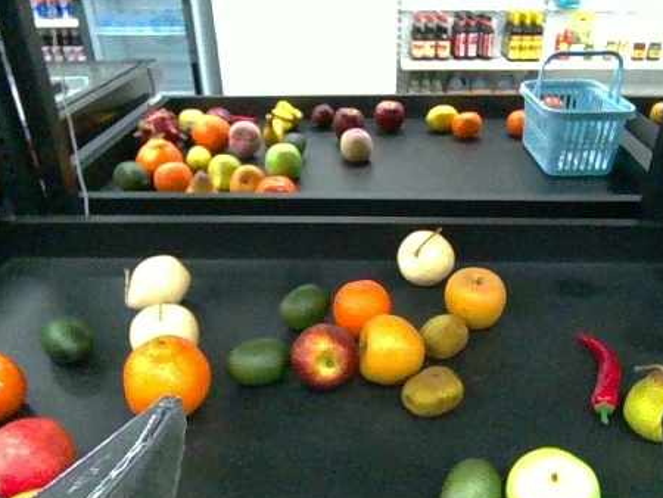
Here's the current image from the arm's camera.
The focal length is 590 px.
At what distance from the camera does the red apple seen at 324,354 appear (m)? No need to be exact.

0.68 m

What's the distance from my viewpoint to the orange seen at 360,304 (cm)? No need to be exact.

78 cm

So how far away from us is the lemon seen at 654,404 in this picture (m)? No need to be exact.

0.59 m

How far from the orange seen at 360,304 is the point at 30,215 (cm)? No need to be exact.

62 cm

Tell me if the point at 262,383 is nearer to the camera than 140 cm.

yes

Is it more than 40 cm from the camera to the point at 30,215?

yes

